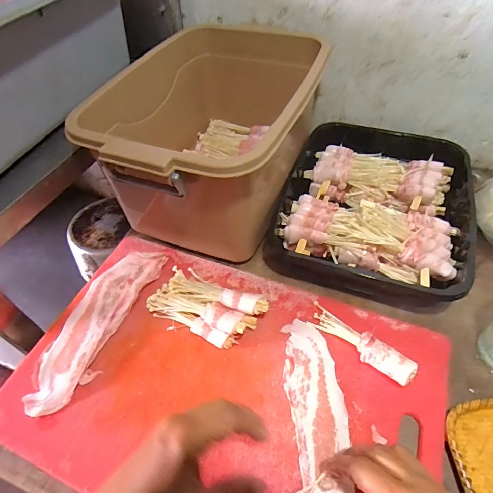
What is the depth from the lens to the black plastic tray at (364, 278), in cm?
47.9
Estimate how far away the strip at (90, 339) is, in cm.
40.1
